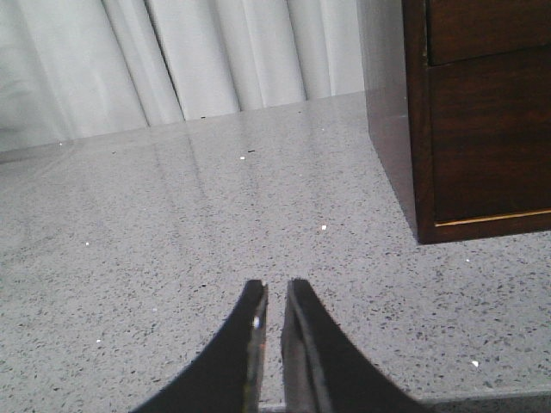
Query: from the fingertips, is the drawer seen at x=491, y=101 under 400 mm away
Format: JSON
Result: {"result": true}
